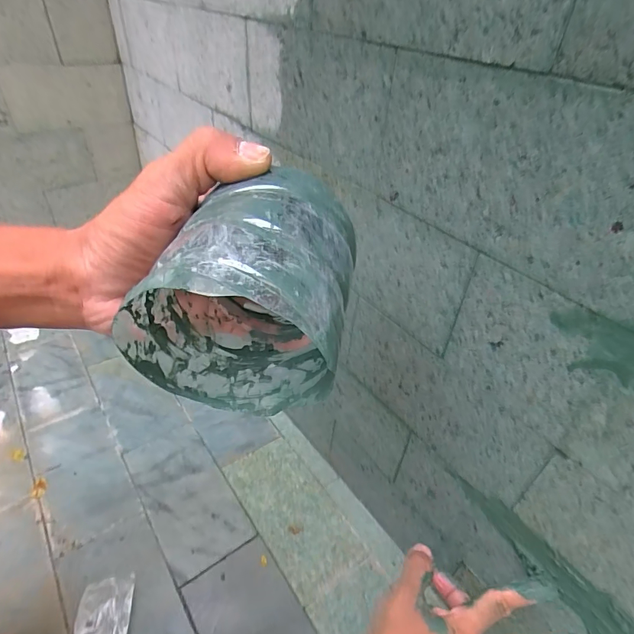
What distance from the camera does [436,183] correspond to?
0.275 metres

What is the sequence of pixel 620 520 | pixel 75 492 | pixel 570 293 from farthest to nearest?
pixel 75 492 → pixel 620 520 → pixel 570 293

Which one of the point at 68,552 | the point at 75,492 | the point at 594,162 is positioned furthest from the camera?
the point at 75,492

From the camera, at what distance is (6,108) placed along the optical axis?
0.686m

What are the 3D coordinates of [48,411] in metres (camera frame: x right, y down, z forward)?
(-0.407, 0.143, 0.616)

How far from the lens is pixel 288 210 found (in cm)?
16.6

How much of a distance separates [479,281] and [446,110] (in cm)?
11.0

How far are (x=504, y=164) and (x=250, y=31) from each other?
0.976 ft

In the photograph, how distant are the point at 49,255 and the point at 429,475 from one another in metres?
0.364

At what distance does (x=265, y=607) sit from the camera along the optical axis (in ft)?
1.436

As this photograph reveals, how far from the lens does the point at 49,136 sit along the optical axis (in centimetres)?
73.5

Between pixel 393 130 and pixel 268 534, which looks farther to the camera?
pixel 268 534

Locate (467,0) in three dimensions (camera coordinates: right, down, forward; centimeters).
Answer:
(8.1, -17.1, 21.9)

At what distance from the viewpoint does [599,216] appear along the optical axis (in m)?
0.204

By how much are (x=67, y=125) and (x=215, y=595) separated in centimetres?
79.1

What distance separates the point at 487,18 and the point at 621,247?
0.449 feet

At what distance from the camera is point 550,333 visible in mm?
247

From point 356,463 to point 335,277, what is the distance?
0.402m

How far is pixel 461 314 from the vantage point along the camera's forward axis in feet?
0.977

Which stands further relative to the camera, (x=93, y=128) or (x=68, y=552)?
(x=93, y=128)

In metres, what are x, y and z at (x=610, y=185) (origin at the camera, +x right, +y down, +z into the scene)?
(0.141, -0.063, 0.195)

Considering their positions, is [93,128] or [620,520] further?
[93,128]

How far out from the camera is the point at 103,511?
50.6cm
